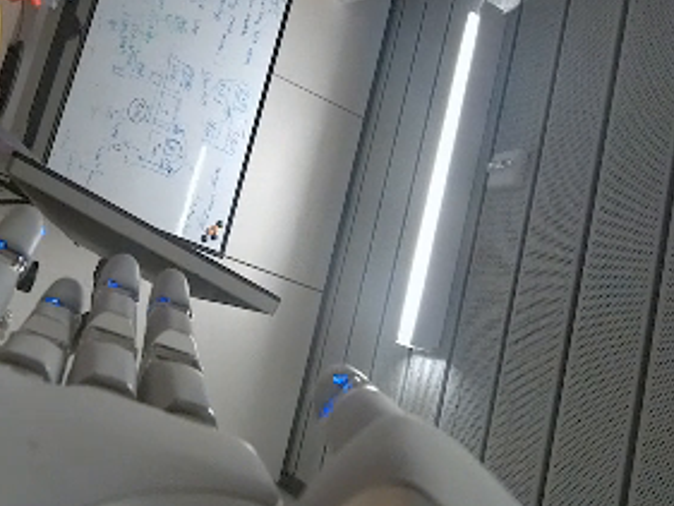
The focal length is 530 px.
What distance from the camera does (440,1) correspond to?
2.60 meters

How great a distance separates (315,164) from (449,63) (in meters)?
0.70

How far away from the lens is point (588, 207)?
172.5 centimetres

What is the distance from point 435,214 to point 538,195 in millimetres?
315

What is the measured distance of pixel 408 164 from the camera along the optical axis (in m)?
2.46

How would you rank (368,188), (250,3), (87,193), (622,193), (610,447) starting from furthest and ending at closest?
1. (368,188)
2. (250,3)
3. (622,193)
4. (610,447)
5. (87,193)

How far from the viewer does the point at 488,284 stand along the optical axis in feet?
6.36

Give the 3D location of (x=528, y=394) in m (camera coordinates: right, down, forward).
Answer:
(0.520, 0.377, 1.706)

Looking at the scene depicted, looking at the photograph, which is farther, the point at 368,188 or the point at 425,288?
the point at 368,188

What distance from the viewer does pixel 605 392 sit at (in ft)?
5.06

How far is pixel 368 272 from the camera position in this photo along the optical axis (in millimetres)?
2473

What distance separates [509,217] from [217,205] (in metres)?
1.07

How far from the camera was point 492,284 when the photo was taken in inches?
75.71

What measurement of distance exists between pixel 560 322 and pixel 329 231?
1239mm

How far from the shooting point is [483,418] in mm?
1801

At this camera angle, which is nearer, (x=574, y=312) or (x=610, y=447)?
(x=610, y=447)

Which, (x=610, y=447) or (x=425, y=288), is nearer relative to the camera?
(x=610, y=447)

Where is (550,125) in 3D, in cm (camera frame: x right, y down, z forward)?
(64.2, -37.4, 191.5)

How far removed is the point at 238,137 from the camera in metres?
2.22

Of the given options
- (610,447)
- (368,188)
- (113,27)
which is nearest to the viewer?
(610,447)

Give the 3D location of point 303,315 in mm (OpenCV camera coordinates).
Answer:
(-186, 284, 2644)

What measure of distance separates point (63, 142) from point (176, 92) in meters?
0.49

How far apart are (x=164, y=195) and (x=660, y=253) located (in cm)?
154.9
